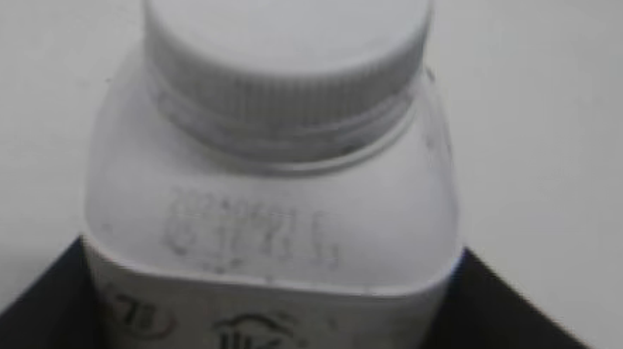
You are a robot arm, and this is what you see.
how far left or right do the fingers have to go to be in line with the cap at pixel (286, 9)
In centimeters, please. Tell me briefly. I'd say 0.2 cm right.
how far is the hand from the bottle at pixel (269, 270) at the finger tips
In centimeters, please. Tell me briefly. Approximately 3.6 cm.
